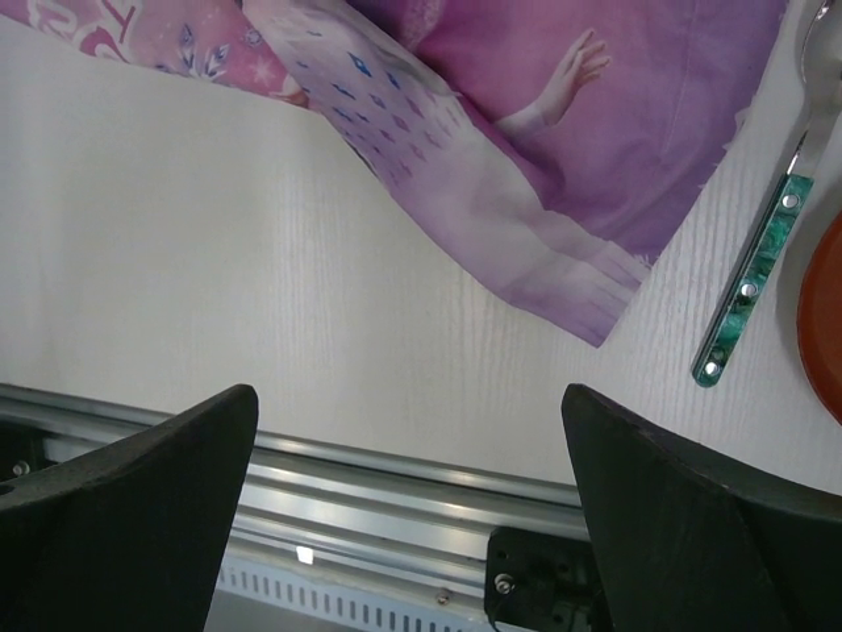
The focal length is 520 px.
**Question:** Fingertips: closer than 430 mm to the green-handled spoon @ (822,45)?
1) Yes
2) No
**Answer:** 1

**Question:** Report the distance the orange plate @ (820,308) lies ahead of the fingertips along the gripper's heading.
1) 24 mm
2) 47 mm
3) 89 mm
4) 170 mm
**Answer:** 3

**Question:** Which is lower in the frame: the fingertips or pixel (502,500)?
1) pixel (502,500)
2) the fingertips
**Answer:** 1

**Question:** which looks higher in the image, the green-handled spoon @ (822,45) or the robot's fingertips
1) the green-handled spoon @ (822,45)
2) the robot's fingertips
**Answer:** 1

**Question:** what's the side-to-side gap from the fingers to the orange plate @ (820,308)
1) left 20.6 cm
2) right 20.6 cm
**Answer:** 2

